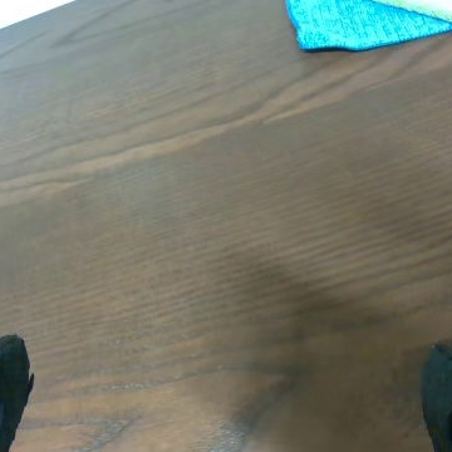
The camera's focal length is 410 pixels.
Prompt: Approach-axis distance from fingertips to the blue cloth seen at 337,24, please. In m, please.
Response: 0.302 m along the approach axis.

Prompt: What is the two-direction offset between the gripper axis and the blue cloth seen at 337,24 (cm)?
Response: To center the blue cloth seen at 337,24 on the tool axis, the gripper moves 9.2 cm to the right and 8.3 cm up.

